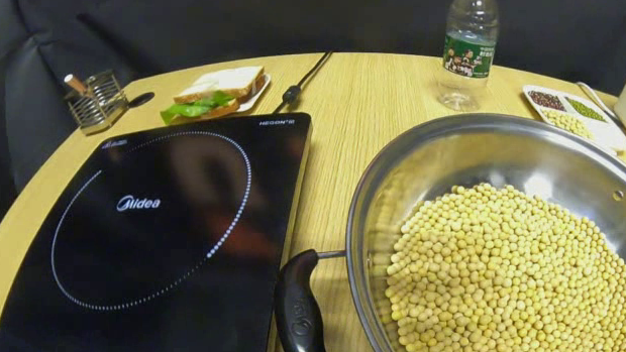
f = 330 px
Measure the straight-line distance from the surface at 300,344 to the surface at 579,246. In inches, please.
9.4 inches
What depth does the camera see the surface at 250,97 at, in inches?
16.8 inches
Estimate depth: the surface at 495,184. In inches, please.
10.1 inches
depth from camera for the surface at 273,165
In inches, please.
9.9 inches
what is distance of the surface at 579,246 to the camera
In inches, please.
7.8 inches
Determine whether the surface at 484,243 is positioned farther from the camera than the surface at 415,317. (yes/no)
Yes
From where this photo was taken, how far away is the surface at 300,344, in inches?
4.9 inches
